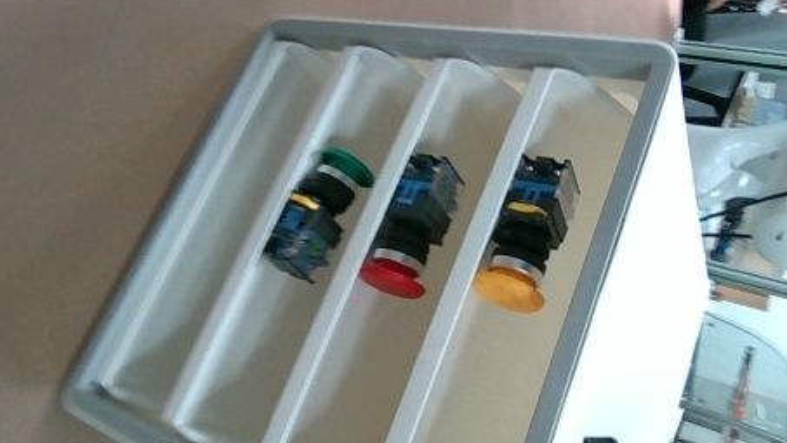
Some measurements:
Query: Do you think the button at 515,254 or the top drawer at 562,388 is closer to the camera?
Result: the top drawer
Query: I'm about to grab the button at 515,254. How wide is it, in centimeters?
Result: approximately 3.6 centimeters
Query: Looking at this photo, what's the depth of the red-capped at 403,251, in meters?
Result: approximately 0.359 meters
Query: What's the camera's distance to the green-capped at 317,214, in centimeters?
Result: approximately 39.0 centimeters
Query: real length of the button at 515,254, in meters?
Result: approximately 0.084 meters
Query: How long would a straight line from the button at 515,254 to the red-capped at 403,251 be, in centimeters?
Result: approximately 6.1 centimeters
